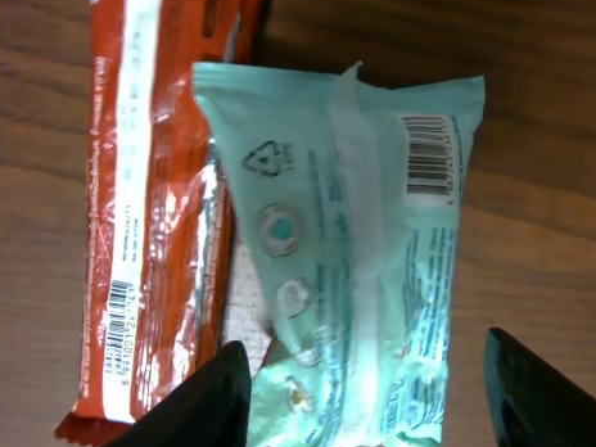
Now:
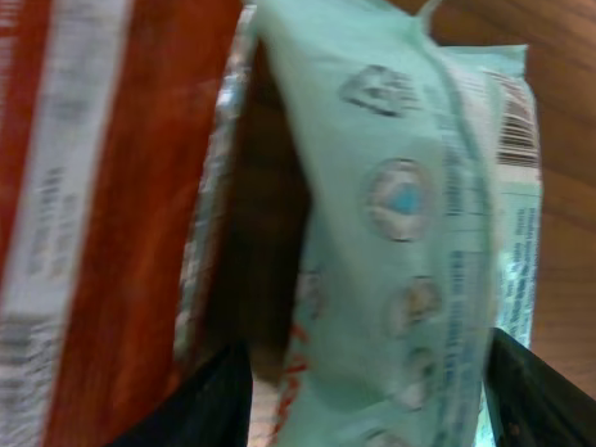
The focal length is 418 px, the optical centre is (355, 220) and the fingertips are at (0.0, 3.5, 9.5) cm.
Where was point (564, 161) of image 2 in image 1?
[550, 174]
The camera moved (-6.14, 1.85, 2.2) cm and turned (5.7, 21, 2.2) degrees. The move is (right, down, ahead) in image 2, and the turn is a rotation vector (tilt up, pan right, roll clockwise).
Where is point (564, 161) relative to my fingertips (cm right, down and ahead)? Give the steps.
Same point in image 1: (550, 174)
Lens distortion: small
With the camera's turn undone = (550, 174) rotated by (-5.7, -21, -2.2) degrees = (383, 215)
Shift in x = 383 - 564 = -181 px
Pixels from centre = 383 - 355 = 28 px
Depth = (focal length × move right - pixels from centre × move ahead) / shift = (418 × (-6.14) - 28 × 2.2) / (-181) = (-2566.52 - 61.6) / (-181) = -2628.12 / (-181) = 14.5 cm
Right of the camera = (x - centre x) × depth / focal length = (564 - 355) × 14.5 / 418 = 7.2 cm
Down from the camera = (y - centre y) × depth / focal length = (161 - 220) × 14.5 / 418 = -2.0 cm
From the fingertips = (right, down, depth) - fingertips = (7.2, -2.0, 14.5) - (0.0, 3.5, 9.5) = (7.2, -5.5, 5.0) cm
Is that point where the fingertips would close? no
